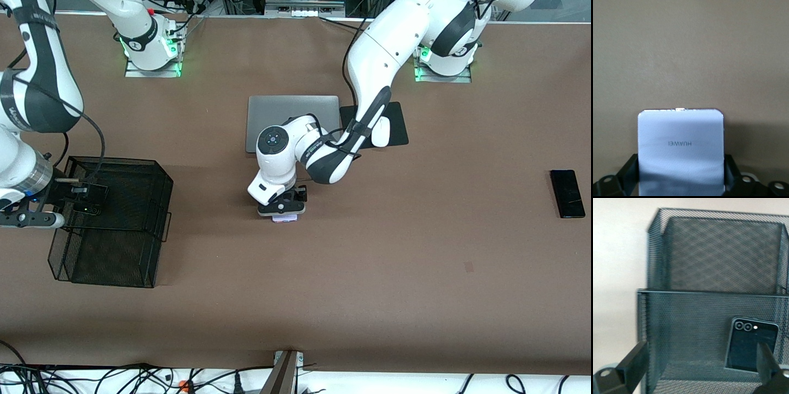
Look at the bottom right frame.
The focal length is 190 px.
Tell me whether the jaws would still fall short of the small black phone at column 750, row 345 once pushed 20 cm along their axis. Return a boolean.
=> False
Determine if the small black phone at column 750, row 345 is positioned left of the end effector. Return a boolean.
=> False
